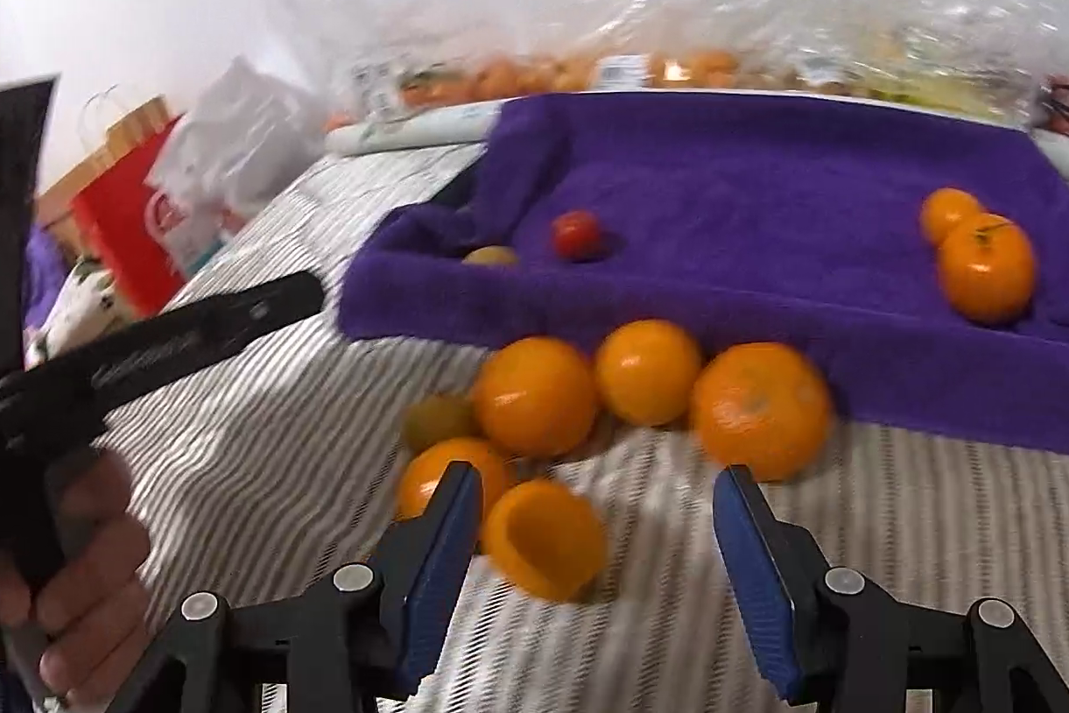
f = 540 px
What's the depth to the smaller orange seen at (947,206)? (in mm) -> The smaller orange seen at (947,206) sits about 202mm away.
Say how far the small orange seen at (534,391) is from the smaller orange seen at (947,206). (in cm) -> About 19.7cm.
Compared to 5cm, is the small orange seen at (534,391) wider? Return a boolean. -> false
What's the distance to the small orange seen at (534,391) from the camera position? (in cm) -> The small orange seen at (534,391) sits about 16.5cm away.
